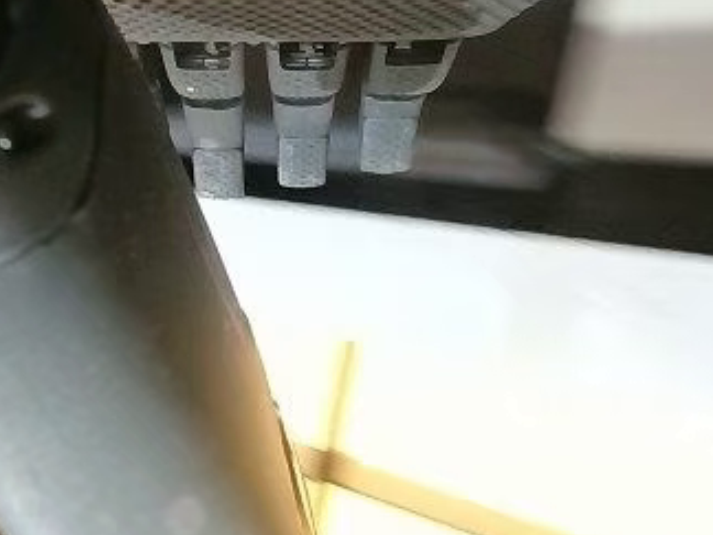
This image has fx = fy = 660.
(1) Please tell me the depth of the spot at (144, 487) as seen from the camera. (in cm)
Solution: 7.0
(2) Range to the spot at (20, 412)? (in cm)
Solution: 6.0
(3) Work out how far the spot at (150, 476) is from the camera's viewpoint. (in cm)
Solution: 7.0
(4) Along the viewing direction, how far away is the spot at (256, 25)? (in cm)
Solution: 8.8
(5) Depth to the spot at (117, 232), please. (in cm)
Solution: 5.8
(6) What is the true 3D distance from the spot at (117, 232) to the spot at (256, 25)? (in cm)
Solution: 4.2
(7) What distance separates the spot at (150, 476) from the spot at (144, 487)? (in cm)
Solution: 0.2
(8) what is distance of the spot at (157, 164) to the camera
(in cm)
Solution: 6.4
